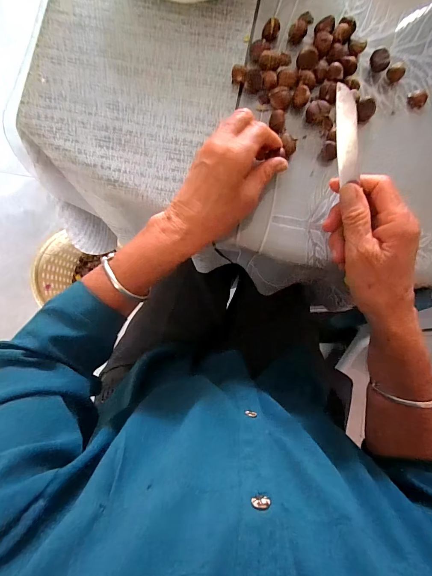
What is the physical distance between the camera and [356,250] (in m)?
0.26

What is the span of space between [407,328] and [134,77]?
0.39 m

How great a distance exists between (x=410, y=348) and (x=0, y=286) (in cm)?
123.5

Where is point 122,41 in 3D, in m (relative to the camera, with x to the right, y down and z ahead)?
(-0.110, -0.287, 0.348)

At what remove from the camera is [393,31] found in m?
0.34

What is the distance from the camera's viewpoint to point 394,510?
0.793 ft

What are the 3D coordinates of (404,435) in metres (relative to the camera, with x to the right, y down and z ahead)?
(0.192, 0.150, 0.303)

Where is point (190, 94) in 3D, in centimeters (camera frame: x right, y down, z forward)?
(-2.9, -22.0, 34.0)

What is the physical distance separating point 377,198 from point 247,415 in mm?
236

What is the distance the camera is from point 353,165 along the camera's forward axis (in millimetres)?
264

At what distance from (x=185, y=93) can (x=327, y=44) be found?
165mm

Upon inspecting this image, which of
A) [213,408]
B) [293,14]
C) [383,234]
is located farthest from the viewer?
[293,14]

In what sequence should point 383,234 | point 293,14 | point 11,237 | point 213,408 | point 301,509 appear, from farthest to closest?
point 11,237 > point 293,14 > point 213,408 > point 383,234 > point 301,509

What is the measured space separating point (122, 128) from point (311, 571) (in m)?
0.41

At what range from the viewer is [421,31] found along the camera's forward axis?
34.1 cm

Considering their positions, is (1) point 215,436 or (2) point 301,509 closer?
(2) point 301,509

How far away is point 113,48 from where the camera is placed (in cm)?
34.6

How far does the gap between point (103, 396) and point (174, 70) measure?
1.571 ft

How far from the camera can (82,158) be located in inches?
13.14

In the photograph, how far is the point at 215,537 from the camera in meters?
0.18

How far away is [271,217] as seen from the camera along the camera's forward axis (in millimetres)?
325

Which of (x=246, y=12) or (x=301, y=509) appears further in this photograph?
(x=246, y=12)

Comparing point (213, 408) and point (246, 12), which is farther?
point (246, 12)
